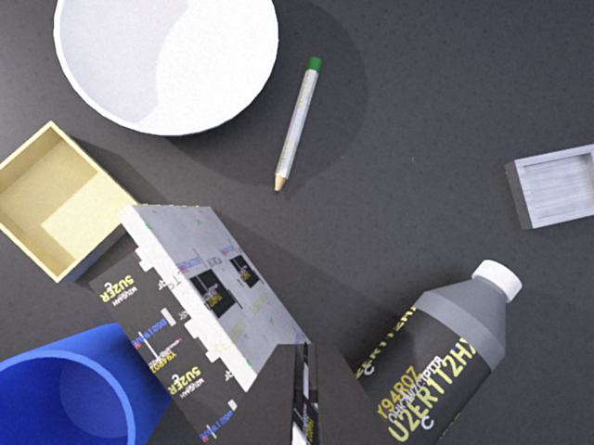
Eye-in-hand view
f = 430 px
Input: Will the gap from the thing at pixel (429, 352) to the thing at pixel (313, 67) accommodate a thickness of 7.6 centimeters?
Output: yes
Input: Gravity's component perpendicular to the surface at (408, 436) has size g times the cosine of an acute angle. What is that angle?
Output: 6 deg
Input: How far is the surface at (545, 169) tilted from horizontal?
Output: 1 deg
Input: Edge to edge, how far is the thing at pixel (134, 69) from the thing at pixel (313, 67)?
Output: 3.4 centimeters
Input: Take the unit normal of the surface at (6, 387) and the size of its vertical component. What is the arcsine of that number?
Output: 0 deg
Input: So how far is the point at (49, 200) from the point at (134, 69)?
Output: 11.5 centimeters
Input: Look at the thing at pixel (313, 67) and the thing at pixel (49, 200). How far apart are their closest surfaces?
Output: 9.4 centimeters
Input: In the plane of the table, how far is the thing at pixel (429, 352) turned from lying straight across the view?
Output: 47 deg
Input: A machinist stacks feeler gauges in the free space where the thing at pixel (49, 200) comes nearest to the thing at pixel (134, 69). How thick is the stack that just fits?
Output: 2.8 centimeters
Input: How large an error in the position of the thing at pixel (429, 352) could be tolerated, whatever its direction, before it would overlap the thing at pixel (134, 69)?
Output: 18.0 centimeters
